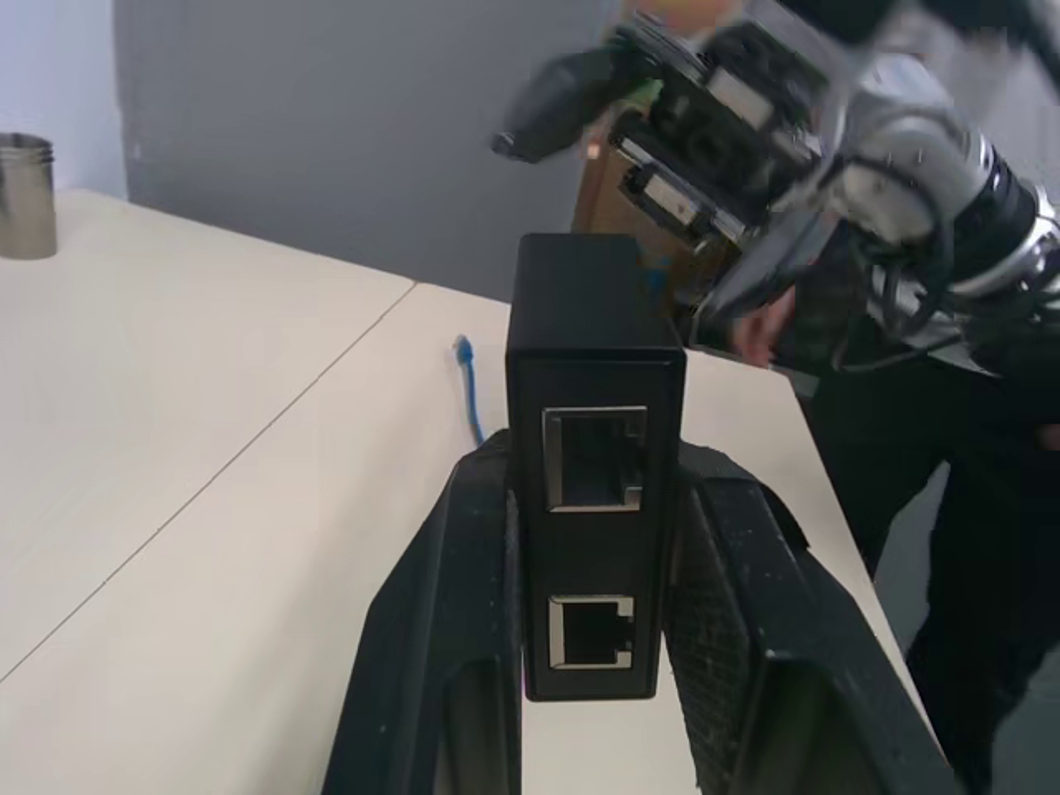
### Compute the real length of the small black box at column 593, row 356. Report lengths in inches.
2.9 in

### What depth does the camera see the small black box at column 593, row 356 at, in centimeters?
7.4 cm

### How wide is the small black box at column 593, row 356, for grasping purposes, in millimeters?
20 mm

